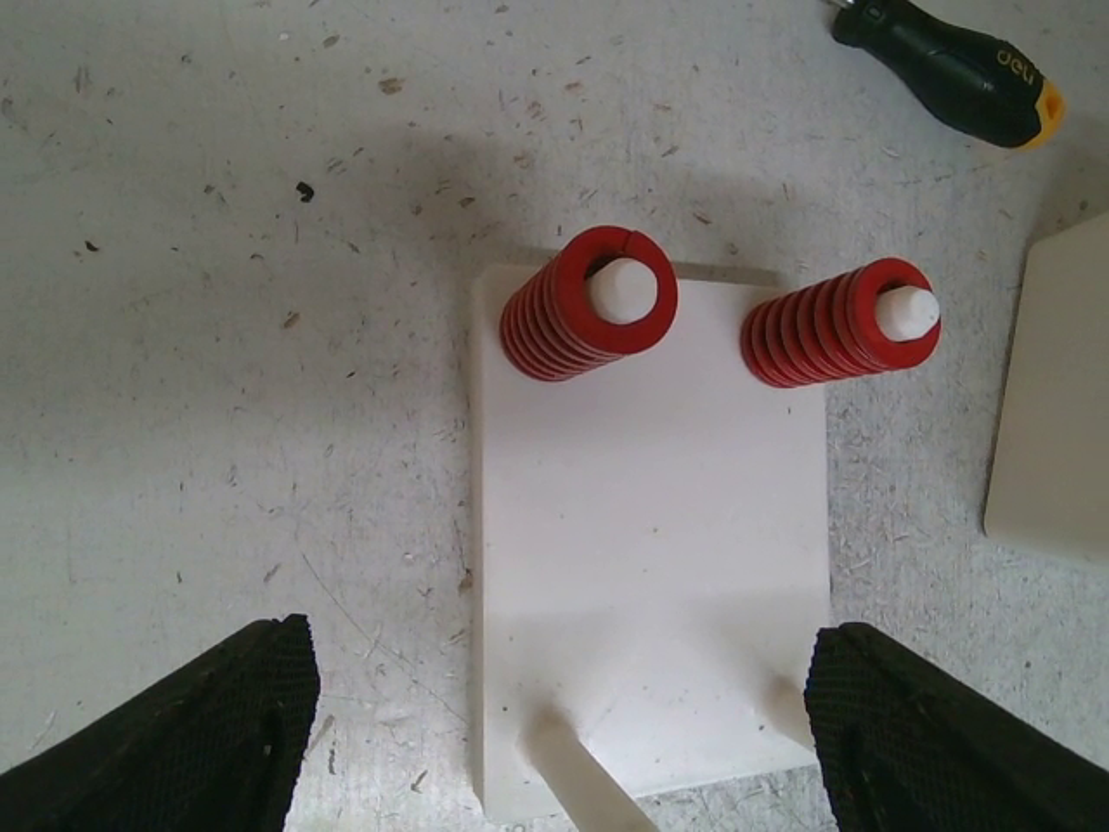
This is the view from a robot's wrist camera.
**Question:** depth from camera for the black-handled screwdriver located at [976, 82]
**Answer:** 250 mm.

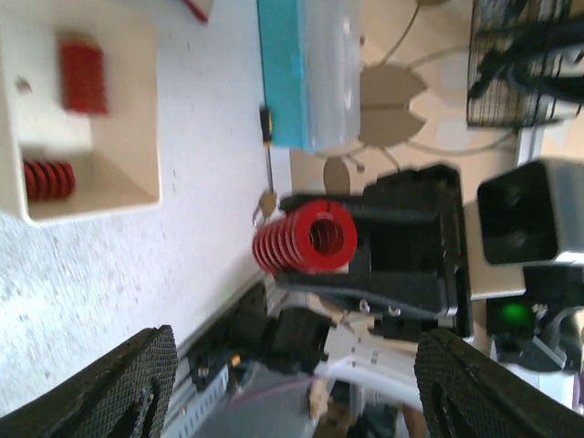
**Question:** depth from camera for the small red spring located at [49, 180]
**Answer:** 252 mm.

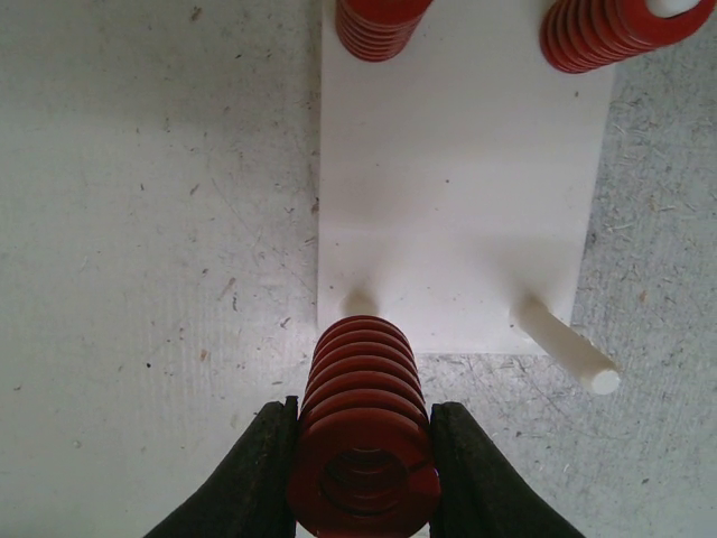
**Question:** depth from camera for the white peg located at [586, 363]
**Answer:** 151 mm.

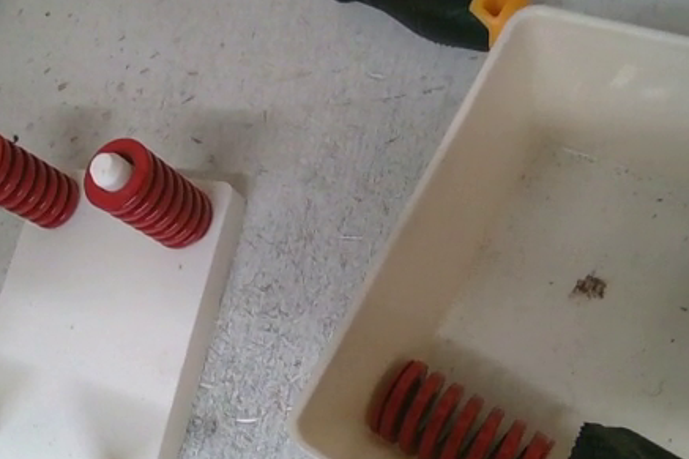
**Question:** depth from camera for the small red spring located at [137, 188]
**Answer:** 228 mm.

